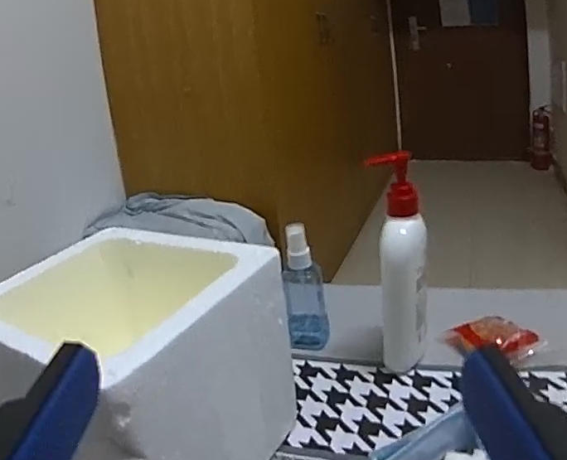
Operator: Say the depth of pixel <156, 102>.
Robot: ~5.3 ft
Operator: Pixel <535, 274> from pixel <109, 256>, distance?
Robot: ~6.8 ft
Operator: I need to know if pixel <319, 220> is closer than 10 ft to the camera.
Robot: Yes
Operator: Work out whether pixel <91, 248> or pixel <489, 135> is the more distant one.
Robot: Pixel <489, 135>
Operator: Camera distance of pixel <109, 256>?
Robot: ~1.4 ft
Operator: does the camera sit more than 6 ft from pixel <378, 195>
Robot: Yes
